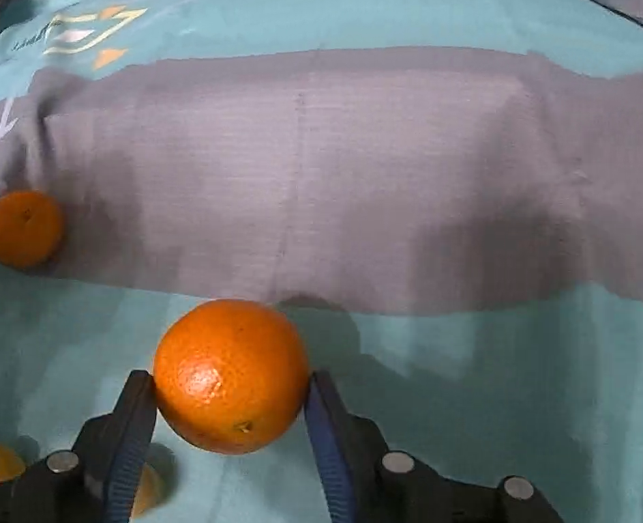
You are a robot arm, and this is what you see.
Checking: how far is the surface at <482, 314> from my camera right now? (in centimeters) 14.1 centimeters.
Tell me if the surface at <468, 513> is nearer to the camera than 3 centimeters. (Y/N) N.
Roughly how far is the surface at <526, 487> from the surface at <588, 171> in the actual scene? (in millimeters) 126 millimeters.
